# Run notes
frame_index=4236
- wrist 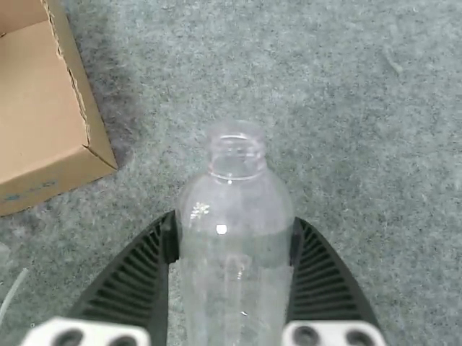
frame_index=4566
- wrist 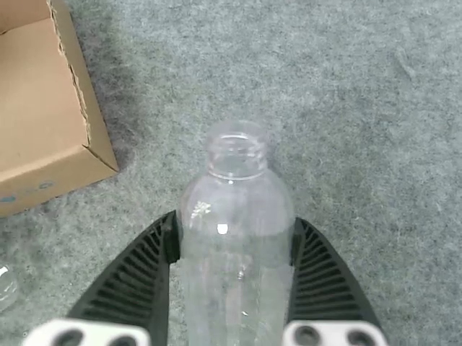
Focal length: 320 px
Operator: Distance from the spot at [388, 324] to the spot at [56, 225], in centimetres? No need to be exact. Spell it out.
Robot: twenty-three centimetres
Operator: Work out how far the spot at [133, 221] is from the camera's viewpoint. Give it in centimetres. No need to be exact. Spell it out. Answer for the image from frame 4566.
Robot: twenty-three centimetres
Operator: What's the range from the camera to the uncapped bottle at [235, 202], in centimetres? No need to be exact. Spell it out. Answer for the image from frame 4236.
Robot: fourteen centimetres
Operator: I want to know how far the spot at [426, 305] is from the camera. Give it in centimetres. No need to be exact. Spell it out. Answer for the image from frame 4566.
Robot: twenty-one centimetres
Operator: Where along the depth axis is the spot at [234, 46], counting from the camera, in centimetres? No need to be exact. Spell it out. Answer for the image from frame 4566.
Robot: twenty-seven centimetres
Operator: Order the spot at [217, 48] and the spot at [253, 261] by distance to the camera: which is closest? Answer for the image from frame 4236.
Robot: the spot at [253, 261]
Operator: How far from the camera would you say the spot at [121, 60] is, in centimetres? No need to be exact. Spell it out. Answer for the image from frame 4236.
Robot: twenty-seven centimetres
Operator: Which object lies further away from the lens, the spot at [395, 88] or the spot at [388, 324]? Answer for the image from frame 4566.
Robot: the spot at [395, 88]
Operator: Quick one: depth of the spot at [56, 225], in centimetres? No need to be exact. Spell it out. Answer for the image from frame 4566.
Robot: twenty-three centimetres
